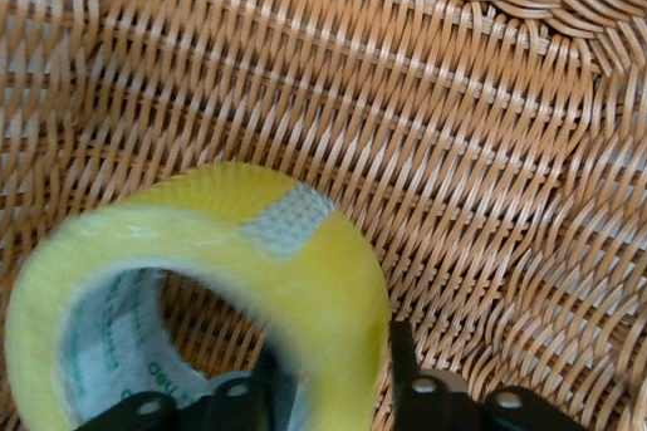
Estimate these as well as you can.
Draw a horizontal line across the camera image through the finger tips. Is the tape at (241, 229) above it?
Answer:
yes
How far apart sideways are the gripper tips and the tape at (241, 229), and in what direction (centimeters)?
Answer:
2.2 left
